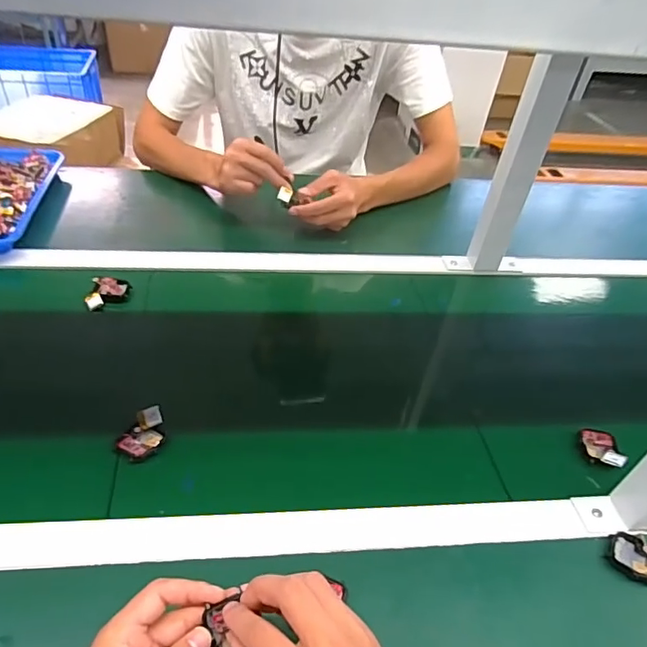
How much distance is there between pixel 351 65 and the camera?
945mm

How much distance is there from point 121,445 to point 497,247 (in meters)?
0.575

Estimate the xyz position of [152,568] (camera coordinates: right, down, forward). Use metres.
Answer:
(-0.142, 0.204, 0.392)

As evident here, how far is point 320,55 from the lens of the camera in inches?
35.93

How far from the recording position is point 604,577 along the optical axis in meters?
0.420

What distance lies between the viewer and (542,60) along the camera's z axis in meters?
0.640

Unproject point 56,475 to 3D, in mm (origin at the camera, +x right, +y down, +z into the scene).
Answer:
(-274, 158, 497)

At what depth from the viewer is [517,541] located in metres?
0.440

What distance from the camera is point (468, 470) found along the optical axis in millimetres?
530

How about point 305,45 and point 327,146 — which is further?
point 327,146

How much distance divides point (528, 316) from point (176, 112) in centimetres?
69.2

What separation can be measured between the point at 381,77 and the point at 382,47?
46 mm

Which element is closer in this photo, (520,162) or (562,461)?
(562,461)

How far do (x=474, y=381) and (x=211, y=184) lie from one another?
0.555 meters

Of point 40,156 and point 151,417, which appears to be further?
point 40,156

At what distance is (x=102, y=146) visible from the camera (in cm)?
211.9

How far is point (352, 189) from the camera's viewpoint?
820 mm

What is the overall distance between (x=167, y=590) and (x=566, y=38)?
366mm

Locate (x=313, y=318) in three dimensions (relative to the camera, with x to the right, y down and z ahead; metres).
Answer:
(-0.025, 0.001, 1.129)

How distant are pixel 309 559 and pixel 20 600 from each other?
226 millimetres

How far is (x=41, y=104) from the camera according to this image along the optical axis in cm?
218.0

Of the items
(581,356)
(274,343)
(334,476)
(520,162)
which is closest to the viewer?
(334,476)

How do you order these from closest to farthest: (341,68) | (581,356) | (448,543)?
(448,543) → (581,356) → (341,68)
